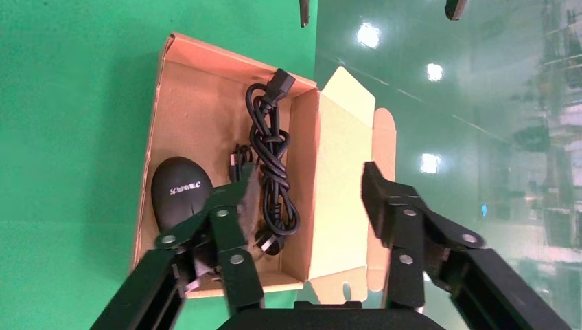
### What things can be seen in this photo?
An open cardboard box holding a computer mouse and black cables sits on a green surface, with a dark gripper in front and a shiny floor to the side.

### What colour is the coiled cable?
Black

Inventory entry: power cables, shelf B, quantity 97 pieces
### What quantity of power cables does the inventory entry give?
The entry gives a quantity of 97 pieces.

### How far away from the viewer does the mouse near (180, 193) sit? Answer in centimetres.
That's 28.2 cm.

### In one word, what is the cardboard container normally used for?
Packaging

